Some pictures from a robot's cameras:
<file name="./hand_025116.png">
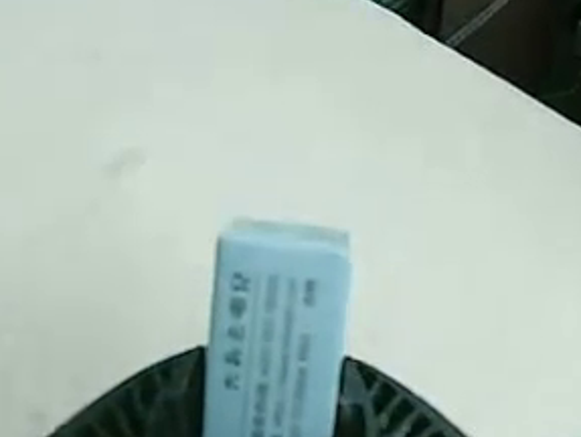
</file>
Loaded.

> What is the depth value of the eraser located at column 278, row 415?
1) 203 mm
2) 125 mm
2) 125 mm
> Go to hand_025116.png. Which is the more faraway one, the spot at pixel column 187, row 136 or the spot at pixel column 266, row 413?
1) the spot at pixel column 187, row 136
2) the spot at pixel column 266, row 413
1) the spot at pixel column 187, row 136
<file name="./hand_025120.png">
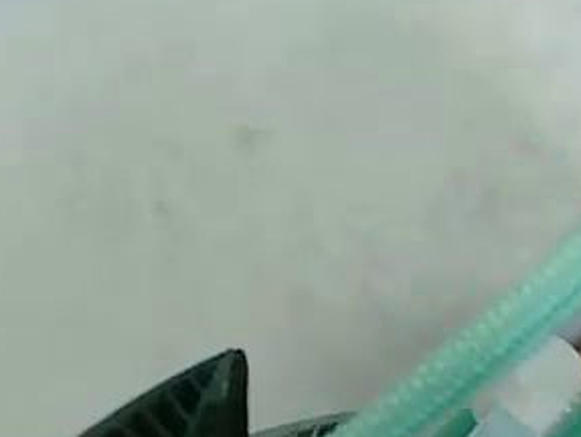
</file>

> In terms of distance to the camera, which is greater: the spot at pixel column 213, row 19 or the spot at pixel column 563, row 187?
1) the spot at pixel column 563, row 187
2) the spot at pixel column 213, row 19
2) the spot at pixel column 213, row 19
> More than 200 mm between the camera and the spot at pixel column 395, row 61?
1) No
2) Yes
2) Yes
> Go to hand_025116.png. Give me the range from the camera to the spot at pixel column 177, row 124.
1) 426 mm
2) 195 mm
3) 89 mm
1) 426 mm
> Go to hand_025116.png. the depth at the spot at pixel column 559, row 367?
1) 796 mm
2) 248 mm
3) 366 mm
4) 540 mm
3) 366 mm
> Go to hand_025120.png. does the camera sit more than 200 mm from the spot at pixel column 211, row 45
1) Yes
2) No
1) Yes
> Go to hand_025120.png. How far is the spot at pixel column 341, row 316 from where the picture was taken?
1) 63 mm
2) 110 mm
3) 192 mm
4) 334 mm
4) 334 mm
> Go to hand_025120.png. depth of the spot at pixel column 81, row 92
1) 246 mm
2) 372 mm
2) 372 mm
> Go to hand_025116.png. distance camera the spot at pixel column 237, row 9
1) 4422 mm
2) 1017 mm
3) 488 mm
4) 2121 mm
3) 488 mm
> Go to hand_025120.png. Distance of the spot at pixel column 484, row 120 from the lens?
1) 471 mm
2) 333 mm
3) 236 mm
2) 333 mm
